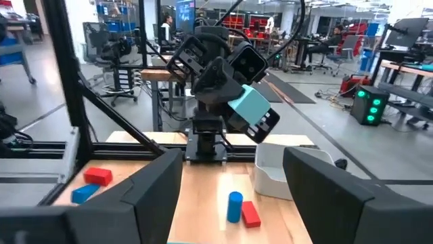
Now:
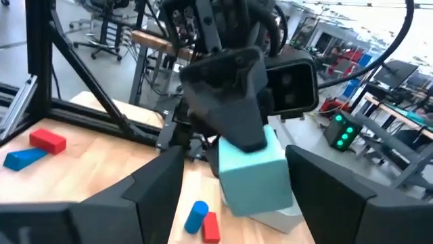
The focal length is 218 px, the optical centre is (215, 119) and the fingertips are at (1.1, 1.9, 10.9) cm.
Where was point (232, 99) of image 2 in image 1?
[223, 85]
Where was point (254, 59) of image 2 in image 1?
[221, 62]
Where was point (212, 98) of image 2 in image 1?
[214, 91]
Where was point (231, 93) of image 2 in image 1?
[220, 84]
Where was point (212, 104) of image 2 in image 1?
[216, 93]
